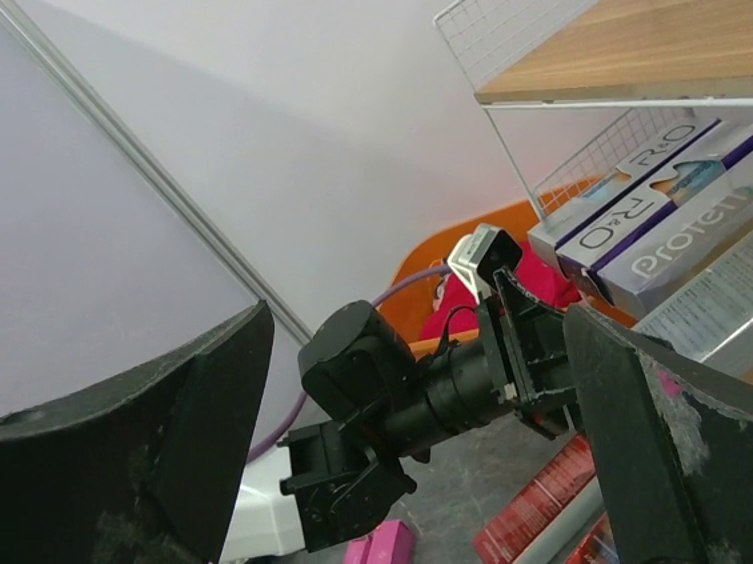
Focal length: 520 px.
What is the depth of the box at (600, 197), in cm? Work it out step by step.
Actual size ≈ 18.9 cm
Edges: (537, 255), (690, 117)
Size in the image = √((690 - 537)² + (255 - 117)²) = 206 px
Distance from the camera = focal length × actual size / size in the image = 520 × 18.9 / 206 = 47.7 cm
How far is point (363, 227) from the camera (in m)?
0.939
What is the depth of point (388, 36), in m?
0.713
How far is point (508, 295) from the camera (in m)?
0.349
